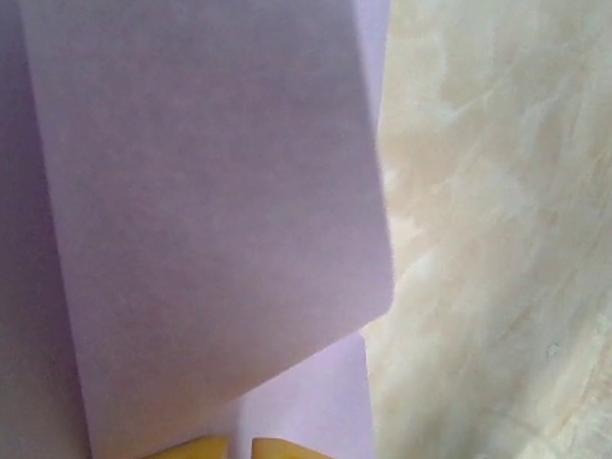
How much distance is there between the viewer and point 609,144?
0.669 feet

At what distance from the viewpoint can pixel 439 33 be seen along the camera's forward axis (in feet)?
0.358

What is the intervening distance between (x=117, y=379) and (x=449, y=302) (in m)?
0.092

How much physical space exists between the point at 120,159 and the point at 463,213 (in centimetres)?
9.1

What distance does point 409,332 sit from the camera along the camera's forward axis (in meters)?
0.131

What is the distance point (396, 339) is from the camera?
12.7 cm

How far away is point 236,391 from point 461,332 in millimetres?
81

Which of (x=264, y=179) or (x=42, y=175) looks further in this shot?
(x=264, y=179)

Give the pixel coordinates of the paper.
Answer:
[197,190]

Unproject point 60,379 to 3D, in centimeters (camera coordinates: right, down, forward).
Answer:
(-2.9, 1.8, 6.6)

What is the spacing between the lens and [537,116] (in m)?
0.153

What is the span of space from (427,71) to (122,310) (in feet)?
0.233

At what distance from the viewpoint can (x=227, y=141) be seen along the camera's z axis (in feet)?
0.247

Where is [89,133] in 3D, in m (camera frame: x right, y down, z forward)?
(-0.023, -0.010, 0.060)

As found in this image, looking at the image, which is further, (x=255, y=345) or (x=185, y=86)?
(x=255, y=345)

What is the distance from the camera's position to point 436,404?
0.502ft

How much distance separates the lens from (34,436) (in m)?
0.065

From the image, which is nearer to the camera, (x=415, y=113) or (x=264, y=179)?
(x=264, y=179)
